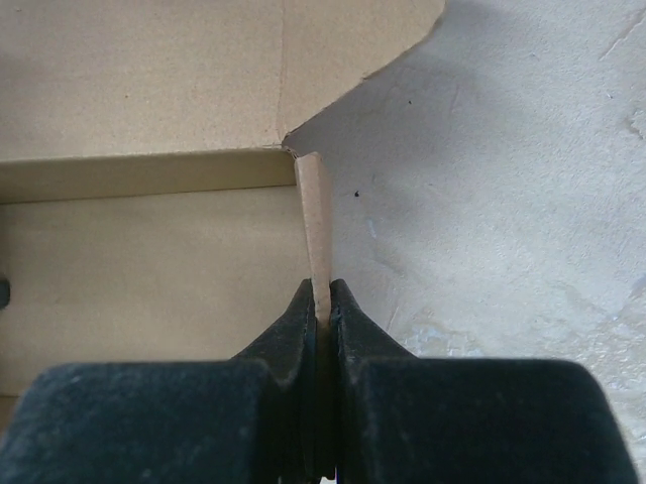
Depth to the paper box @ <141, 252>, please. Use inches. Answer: The depth is 6.2 inches.
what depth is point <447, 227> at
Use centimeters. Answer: Roughly 18.1 centimeters.
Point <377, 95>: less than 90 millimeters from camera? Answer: nope
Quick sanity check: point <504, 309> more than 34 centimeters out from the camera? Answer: nope
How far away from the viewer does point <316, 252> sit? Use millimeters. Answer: It's about 102 millimeters away.
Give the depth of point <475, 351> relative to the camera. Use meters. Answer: Depth: 0.185 meters.
